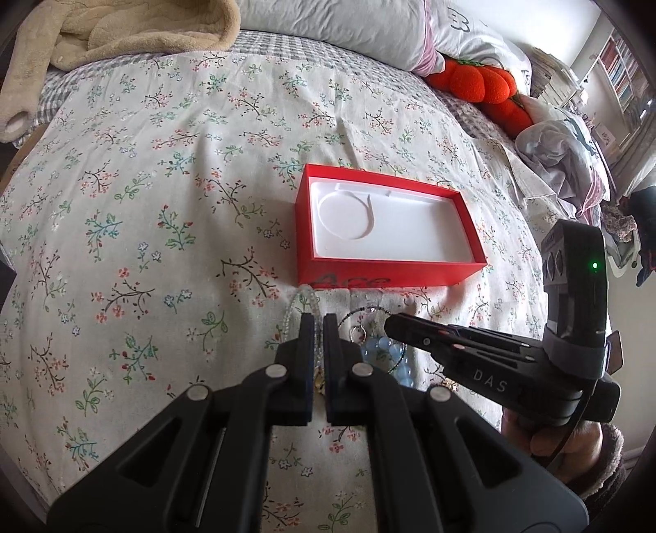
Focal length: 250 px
which farther the spot at (249, 403) vs the spot at (174, 112) - the spot at (174, 112)
which farther the spot at (256, 220) vs the spot at (446, 110) - the spot at (446, 110)
which farther the spot at (496, 151) vs the spot at (181, 93) - the spot at (496, 151)
